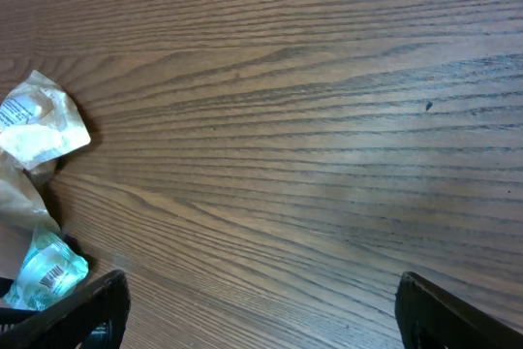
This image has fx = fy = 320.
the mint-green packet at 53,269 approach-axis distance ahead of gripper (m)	0.169
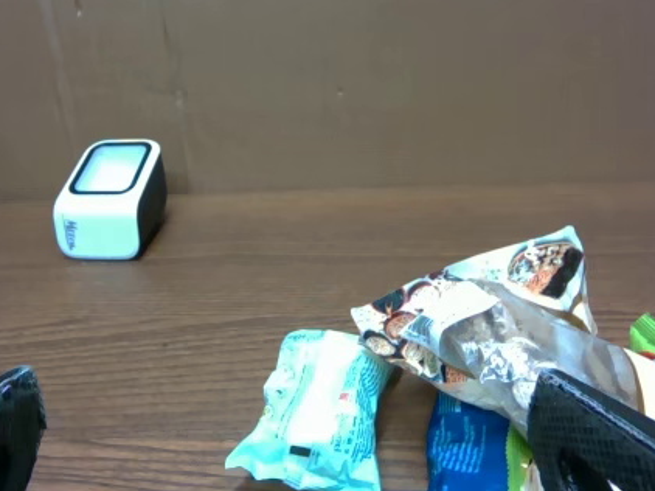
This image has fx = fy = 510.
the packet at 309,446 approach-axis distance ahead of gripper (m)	0.111
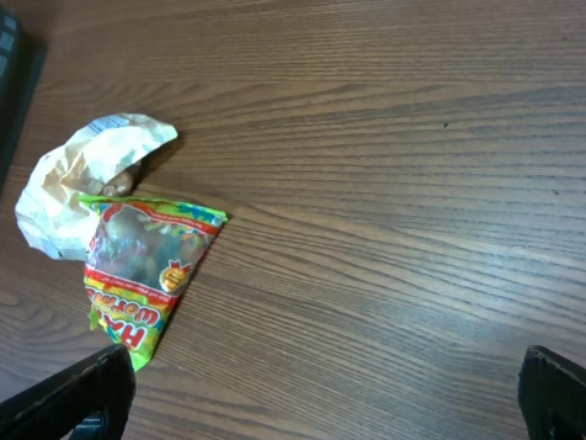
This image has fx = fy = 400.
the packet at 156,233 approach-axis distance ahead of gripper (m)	0.252
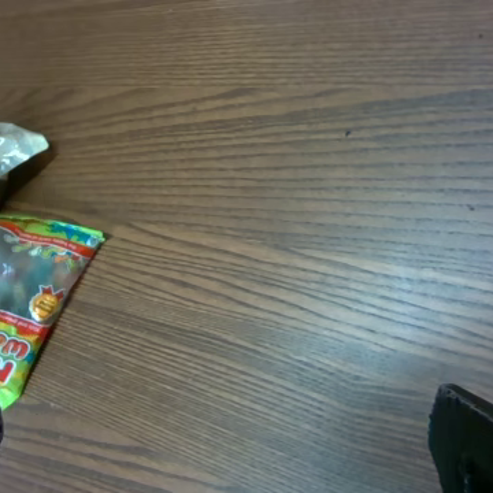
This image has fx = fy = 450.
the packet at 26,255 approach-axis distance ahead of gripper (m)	0.253
